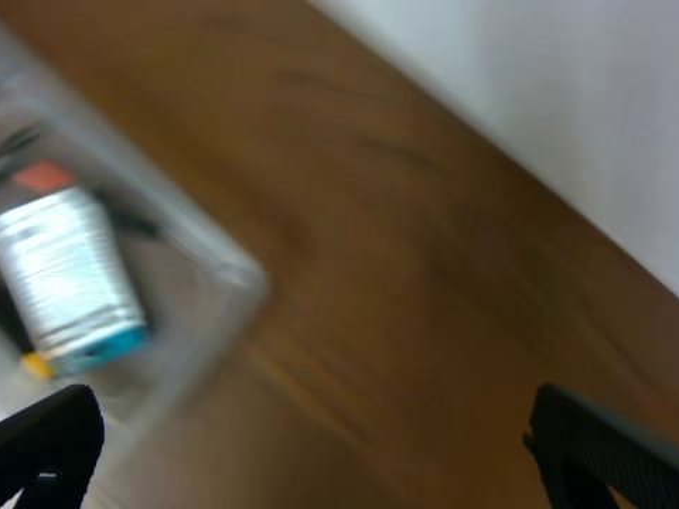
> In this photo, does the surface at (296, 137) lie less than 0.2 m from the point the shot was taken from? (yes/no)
no
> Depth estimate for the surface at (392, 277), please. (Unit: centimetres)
47.5 cm
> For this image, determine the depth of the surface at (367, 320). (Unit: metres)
0.462 m
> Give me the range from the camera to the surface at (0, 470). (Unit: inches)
2.5 in
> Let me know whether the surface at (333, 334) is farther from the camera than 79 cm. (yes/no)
no
